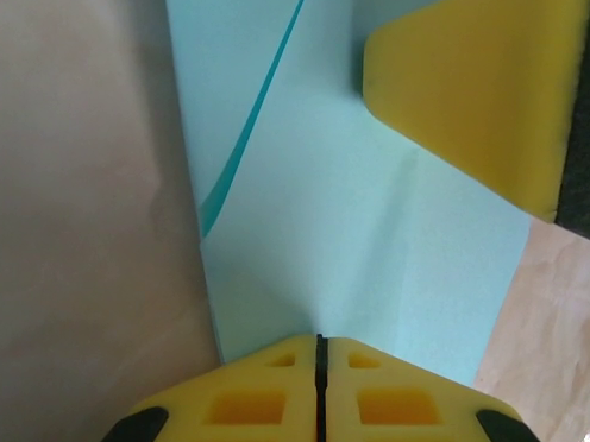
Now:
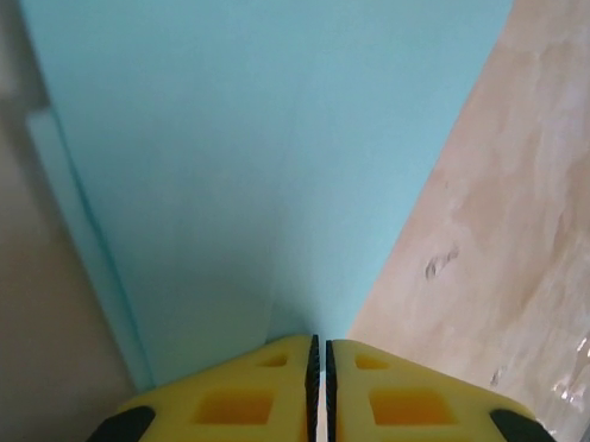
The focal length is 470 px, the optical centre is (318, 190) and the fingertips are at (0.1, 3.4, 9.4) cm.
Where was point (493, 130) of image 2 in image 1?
[518, 326]
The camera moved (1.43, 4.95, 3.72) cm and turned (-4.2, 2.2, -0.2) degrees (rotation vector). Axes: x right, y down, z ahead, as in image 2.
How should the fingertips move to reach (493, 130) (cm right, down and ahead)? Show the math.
Same point in image 1: (518, 326)
Lens distortion: small
Corrected for the turn = (518, 326) rotated by (4.2, -2.2, 0.2) degrees = (493, 288)
Disparity in y = 288 - 130 = 158 px
Pixels from centre = 288 - 190 = 98 px
Depth = (focal length * move down - pixels from centre * move ahead) / disparity = (470 * 4.95 - 98 * 3.72) / 158 = (2326.5 - 364.56) / 158 = 1961.94 / 158 = 12.4 cm
Right of the camera = (x - centre x) * depth / focal length = (493 - 318) * 12.4 / 470 = 4.6 cm
Down from the camera = (y - centre y) * depth / focal length = (130 - 190) * 12.4 / 470 = -1.6 cm
From the fingertips = (right, down, depth) - fingertips = (4.6, -1.6, 12.4) - (0.1, 3.4, 9.4) = (4.5, -5.0, 3.0) cm
Between the fingers? no
